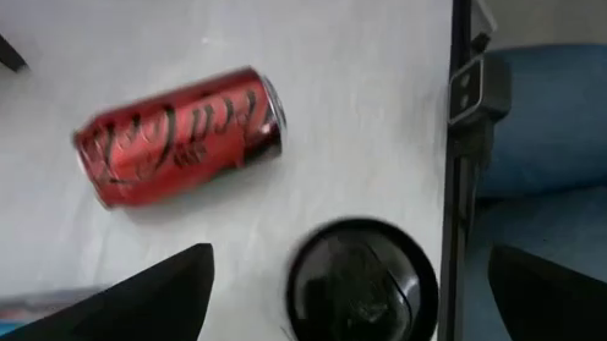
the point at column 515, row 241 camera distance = 41.3 centimetres
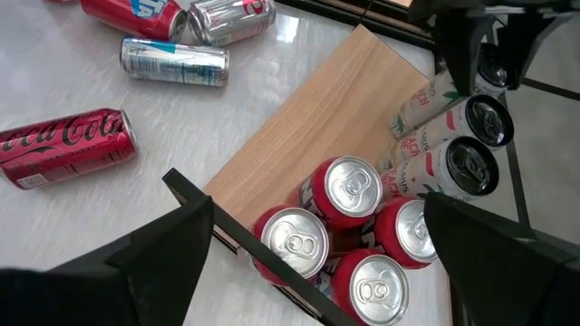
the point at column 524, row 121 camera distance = 183.8 centimetres
